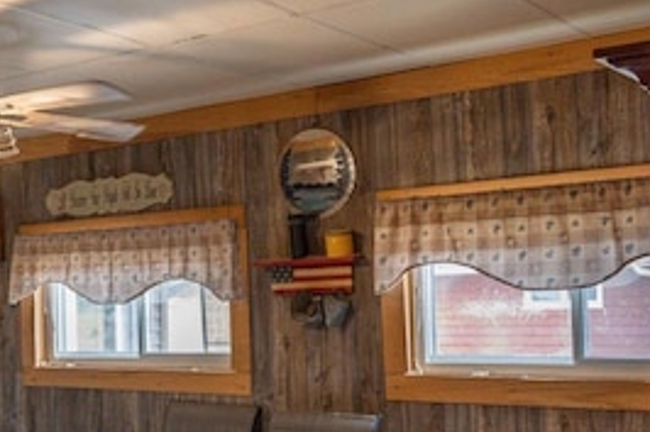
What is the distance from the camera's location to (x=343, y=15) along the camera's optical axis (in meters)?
3.49

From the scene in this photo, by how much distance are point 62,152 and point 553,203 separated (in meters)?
2.70

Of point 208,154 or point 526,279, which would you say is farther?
point 208,154

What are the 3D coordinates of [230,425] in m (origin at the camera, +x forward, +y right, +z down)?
(4.41, -0.43, 0.96)

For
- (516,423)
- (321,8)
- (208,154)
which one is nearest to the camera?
(321,8)

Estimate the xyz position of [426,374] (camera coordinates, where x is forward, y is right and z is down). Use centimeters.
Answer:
(421, 42, 67)

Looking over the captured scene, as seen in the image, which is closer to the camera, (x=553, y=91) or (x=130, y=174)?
(x=553, y=91)

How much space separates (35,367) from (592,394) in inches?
117

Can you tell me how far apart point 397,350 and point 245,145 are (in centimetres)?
125

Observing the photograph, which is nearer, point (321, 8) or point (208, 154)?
point (321, 8)

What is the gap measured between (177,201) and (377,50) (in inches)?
57.3

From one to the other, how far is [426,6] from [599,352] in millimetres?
1540

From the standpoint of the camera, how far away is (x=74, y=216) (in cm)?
524

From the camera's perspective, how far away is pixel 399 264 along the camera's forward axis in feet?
13.9

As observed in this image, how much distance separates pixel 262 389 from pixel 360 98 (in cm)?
141

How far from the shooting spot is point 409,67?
4.28 meters

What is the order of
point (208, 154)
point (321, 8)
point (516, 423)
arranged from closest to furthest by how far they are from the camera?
point (321, 8), point (516, 423), point (208, 154)

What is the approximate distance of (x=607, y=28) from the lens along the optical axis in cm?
386

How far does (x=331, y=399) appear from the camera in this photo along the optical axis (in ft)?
14.5

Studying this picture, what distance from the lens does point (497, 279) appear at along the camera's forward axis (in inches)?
159

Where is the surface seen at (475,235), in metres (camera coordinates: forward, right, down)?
(4.09, 0.59, 0.08)

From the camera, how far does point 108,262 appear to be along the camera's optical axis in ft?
16.5

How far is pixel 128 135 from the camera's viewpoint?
3.60m
